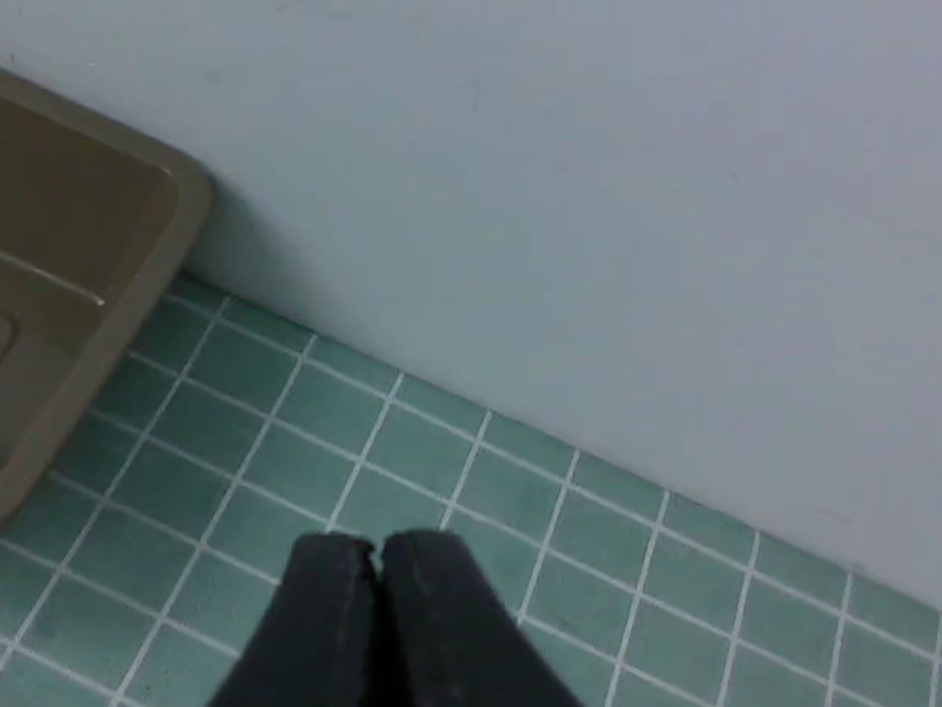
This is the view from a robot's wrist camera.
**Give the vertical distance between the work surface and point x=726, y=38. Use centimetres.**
26.4 cm.

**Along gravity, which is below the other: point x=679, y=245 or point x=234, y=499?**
Point x=234, y=499.

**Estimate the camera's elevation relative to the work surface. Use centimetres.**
57.2 cm.

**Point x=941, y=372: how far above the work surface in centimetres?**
14.9 cm.

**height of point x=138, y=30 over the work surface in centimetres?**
14.2 cm.

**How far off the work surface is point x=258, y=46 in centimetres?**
16.3 cm.

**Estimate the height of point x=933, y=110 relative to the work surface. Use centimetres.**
27.0 cm.

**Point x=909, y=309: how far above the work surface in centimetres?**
17.5 cm.

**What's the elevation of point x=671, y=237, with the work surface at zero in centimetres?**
15.9 cm.

